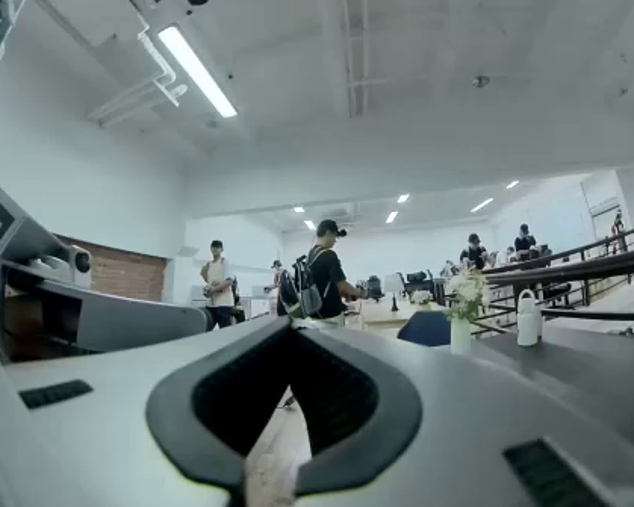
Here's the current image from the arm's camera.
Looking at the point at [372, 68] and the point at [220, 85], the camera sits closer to the point at [220, 85].
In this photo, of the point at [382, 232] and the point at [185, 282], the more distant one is the point at [382, 232].
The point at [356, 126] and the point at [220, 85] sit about 201 centimeters from each other.
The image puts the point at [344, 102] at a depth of 261 centimeters.
